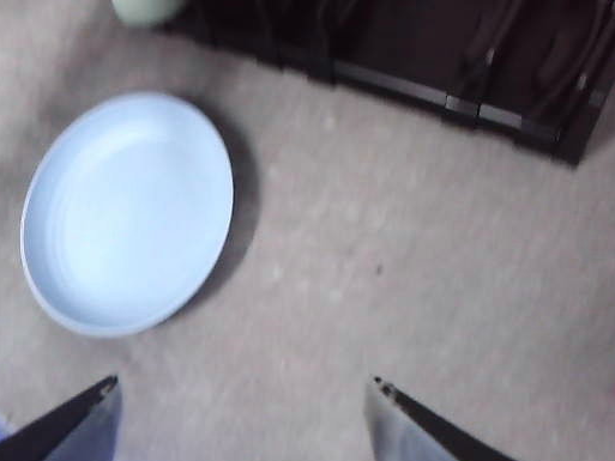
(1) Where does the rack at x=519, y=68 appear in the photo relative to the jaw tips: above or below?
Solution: above
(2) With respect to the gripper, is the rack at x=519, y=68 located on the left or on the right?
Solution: right
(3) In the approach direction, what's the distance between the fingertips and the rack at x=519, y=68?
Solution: 28.2 cm
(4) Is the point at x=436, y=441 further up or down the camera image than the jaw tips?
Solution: down
